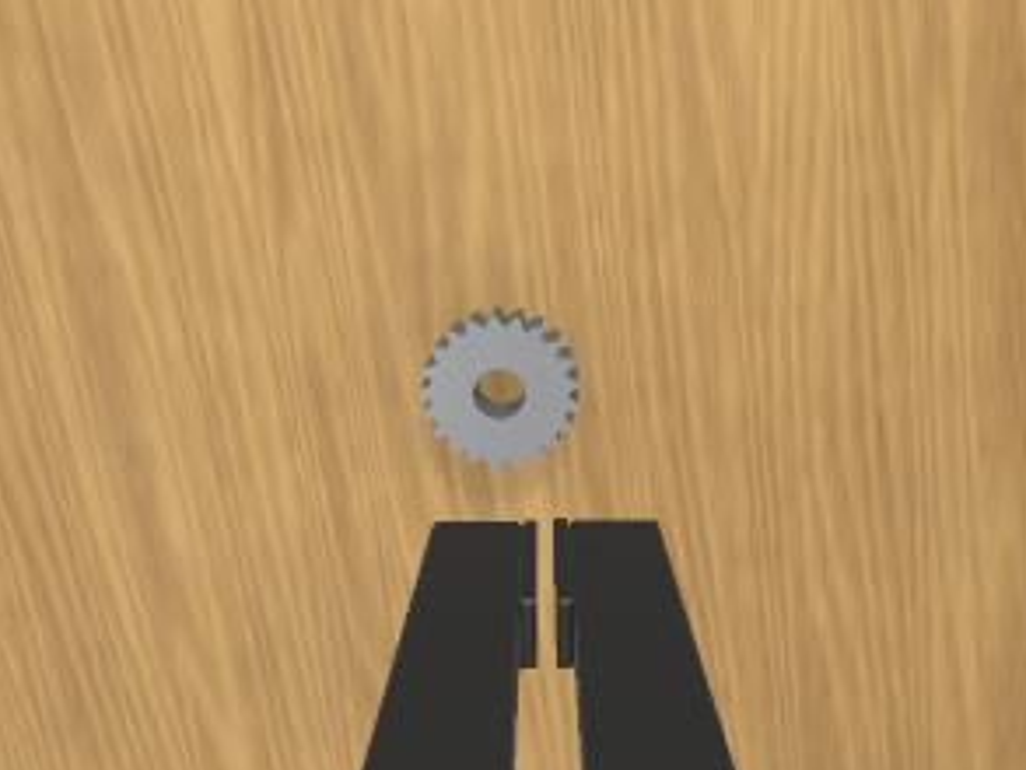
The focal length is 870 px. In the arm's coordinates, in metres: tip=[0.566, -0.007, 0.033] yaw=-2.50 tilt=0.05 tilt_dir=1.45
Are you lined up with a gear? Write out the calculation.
Gear: pixel (498, 418)
Going straight down, the gripper lands at: (554, 395)
Gap right in the image ~ -0.013 m
Gap up in the image ~ -0.006 m
Image right, in the arm's axes = (cos(yaw), sin(yaw)) = (cos(-2.50), sin(-2.50)) = (-0.801, -0.598)
Image up, in the arm's axes = (-sin(yaw), cos(yaw)) = (0.598, -0.801)
Move = gap right * image right + gap up * image up = -0.013 * (-0.801, -0.598) + (-0.006) * (0.598, -0.801) = (0.007, 0.013) m
New position = tip + move = (0.566, -0.007) + (0.007, 0.013) = (0.573, 0.006) m
Length of the move = sqrt(0.007**2 + 0.013**2) = 0.015 m
Lined up (within 0.02 m)? 0.015 < 0.02, so yes
